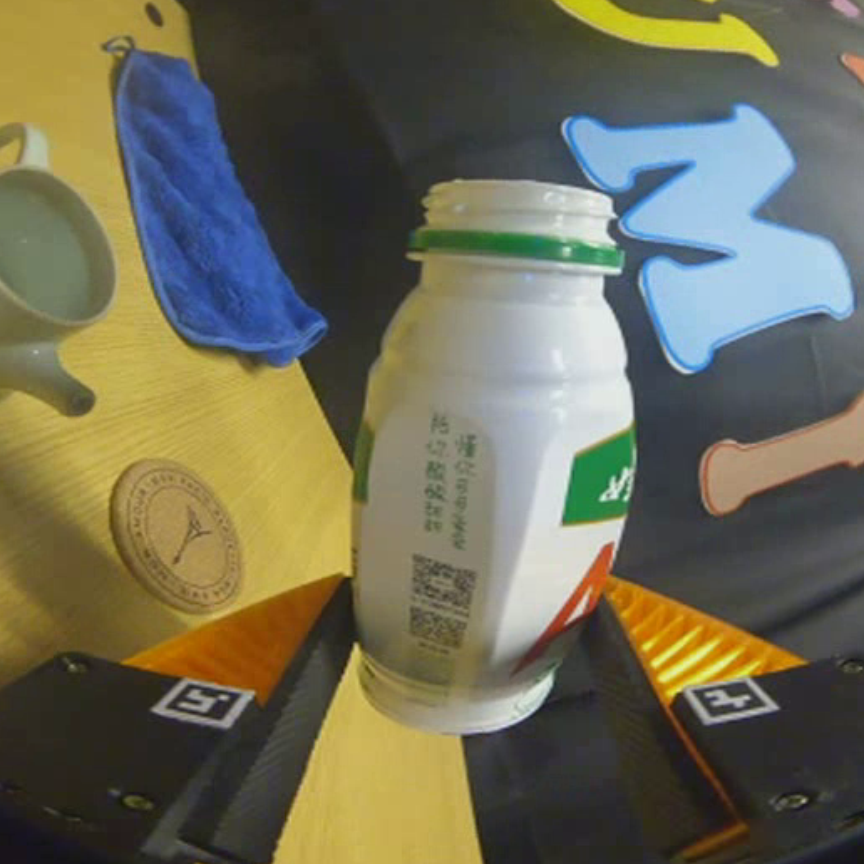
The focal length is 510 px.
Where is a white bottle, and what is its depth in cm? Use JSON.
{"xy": [499, 424], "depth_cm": 8.6}
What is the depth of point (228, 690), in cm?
7.3
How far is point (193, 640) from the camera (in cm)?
9.9
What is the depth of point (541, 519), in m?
0.09
